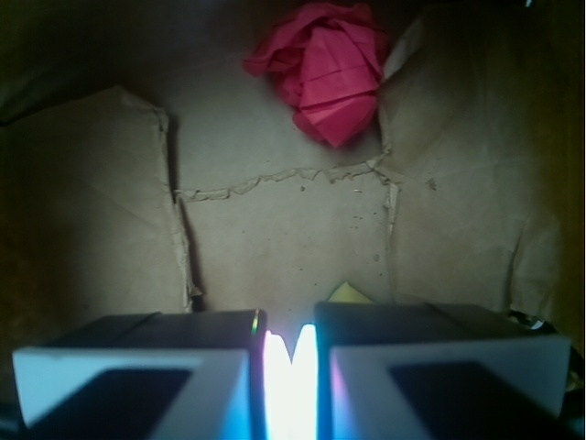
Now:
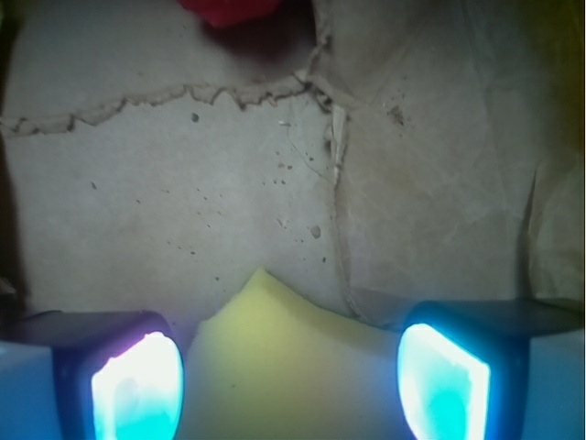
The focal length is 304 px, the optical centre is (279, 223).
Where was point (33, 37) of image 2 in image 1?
[194, 134]
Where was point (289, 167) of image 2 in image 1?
[360, 218]
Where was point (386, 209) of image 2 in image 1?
[422, 245]
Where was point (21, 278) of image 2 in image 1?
[201, 284]
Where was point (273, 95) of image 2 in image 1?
[351, 174]
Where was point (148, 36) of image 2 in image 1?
[271, 136]
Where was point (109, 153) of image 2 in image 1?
[251, 211]
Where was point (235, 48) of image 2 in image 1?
[327, 143]
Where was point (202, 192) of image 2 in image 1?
[307, 233]
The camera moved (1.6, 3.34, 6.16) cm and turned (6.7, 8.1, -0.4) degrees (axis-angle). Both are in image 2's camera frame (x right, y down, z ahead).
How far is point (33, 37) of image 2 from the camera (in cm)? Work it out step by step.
Match in image 1: (194, 134)
Lens distortion: too large to triangulate
Depth ≈ 8.9 cm
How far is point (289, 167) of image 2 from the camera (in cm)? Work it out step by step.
Match in image 1: (360, 218)
Lens distortion: small
Without the rotation = (360, 218) rotated by (-6.7, -8.1, 0.4) degrees = (316, 254)
Shift in y = 254 - 167 = 87 px
Pixels from centre = 254 - 223 = 31 px
Depth = (focal length · move down - pixels from centre · move ahead) / shift = (304 · 3.34 - 31 · 6.16) / 87 = (1015.36 - 190.96) / 87 = 824.4 / 87 = 9.5 cm
